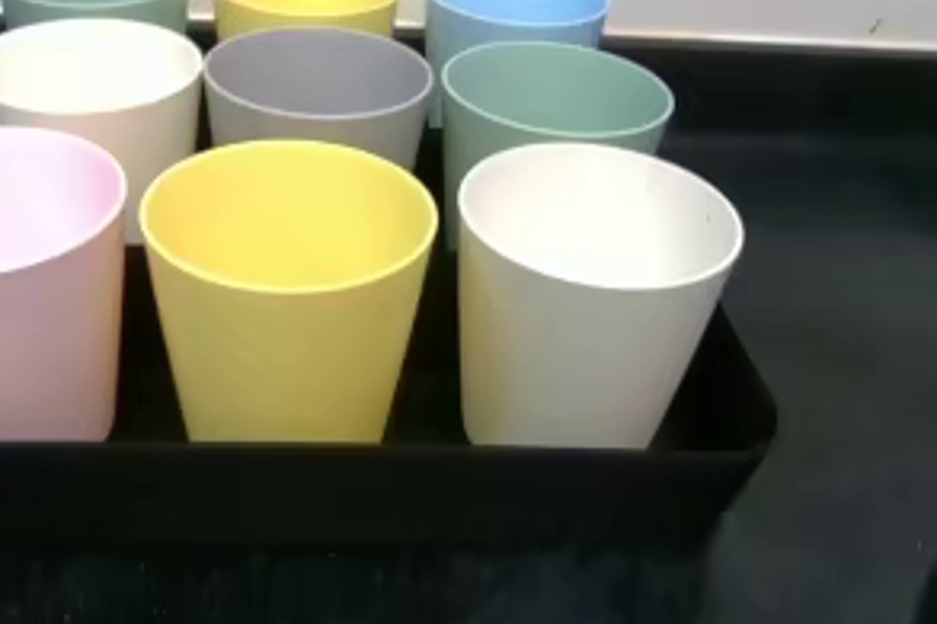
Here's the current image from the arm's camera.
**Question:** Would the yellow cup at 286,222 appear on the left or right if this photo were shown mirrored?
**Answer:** right

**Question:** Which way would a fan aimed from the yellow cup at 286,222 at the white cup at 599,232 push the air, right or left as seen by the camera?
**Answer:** right

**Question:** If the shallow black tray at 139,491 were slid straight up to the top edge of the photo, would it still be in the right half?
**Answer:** no

